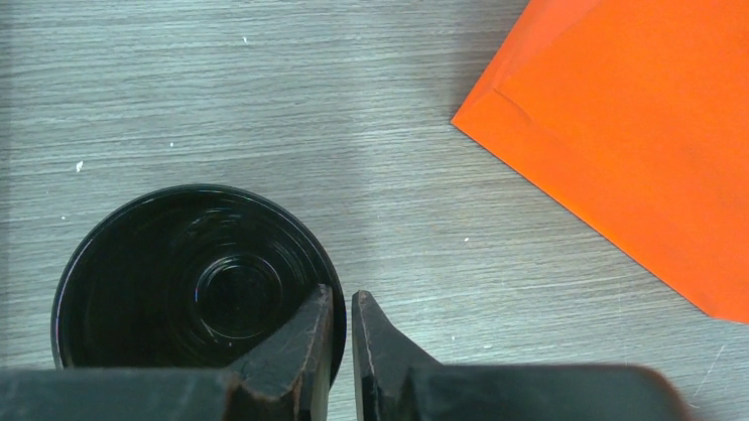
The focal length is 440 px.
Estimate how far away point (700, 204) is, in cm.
18.4
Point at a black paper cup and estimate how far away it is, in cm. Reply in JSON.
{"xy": [196, 269], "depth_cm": 18.6}
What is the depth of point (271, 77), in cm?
24.0
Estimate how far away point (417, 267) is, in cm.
25.1
